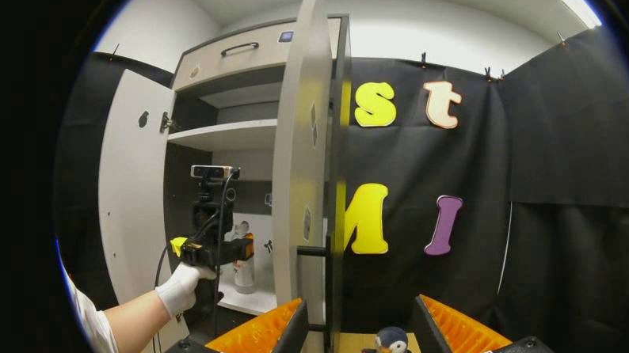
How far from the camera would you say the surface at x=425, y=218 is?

89.4 cm

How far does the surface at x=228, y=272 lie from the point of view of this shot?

71.8 cm

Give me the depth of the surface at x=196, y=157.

72.5 cm

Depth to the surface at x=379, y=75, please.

97.4 cm

